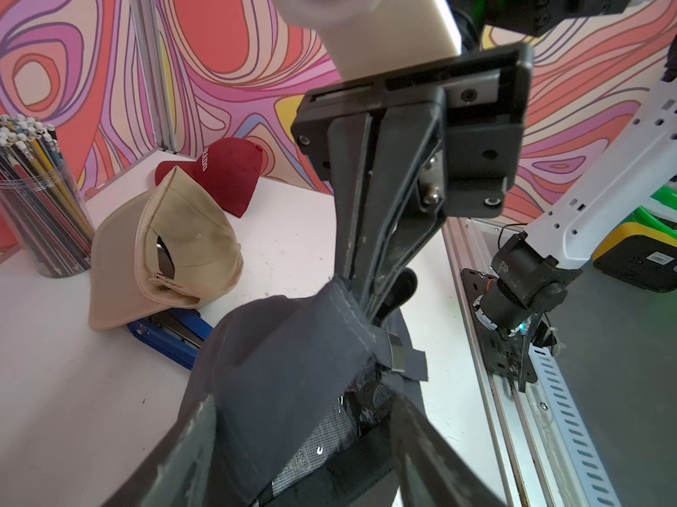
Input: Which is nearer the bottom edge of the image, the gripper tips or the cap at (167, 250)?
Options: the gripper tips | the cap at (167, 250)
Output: the gripper tips
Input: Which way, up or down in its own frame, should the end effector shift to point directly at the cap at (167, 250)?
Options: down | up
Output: down
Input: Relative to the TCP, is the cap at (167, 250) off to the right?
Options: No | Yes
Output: No
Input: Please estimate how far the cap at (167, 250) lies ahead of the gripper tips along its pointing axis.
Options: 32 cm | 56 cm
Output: 32 cm
